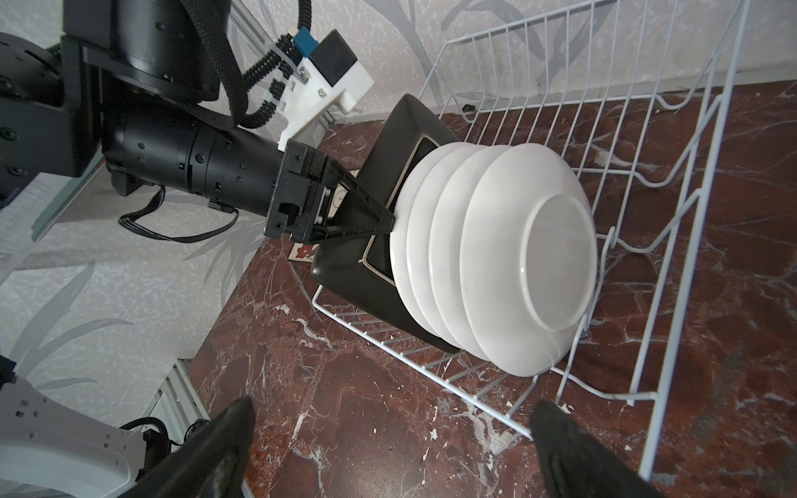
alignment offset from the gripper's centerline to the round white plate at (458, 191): Right by 0.061 m / up by 0.024 m.
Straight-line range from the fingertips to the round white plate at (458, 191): 0.181 m.
